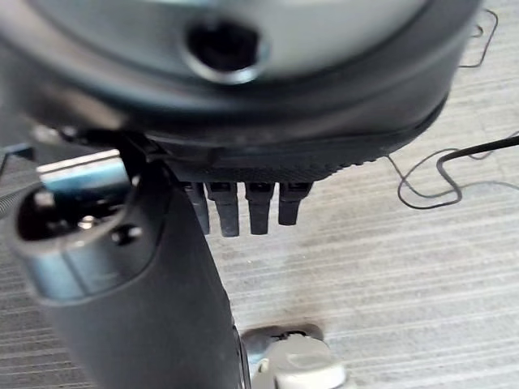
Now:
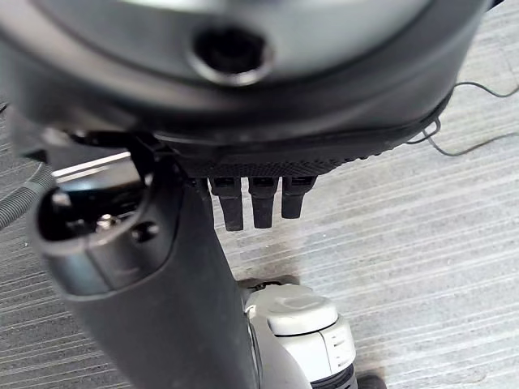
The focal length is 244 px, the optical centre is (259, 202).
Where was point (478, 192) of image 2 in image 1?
[448, 232]
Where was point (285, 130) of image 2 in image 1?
on the gripper
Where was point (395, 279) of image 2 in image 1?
[367, 306]
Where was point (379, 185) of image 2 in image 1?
[359, 216]
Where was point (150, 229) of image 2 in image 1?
moved
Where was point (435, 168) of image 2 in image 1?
[409, 206]
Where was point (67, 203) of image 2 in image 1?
moved
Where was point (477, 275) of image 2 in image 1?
[446, 312]
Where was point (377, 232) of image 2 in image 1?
[353, 259]
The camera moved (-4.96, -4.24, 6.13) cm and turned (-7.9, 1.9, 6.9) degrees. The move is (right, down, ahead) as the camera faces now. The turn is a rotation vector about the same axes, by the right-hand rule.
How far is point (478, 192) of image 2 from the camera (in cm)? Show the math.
Same point in image 1: (448, 232)
Lens distortion: small
Corrected for the turn = (448, 232) rotated by (7.9, -1.9, -6.9) degrees = (435, 176)
Shift in x = 435 − 478 = -43 px
Pixels from centre = 435 − 259 = 176 px
Depth = (focal length × move right − pixels from centre × move ahead) / shift = (244 × (-4.96) − 176 × 6.13) / (-43) = (-1210.24 − 1078.88) / (-43) = -2289.12 / (-43) = 53.2 cm
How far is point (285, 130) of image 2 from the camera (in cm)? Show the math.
Same point in image 1: it moves with the camera, so can't triangulate
Estimated depth ≈ 6.0 cm
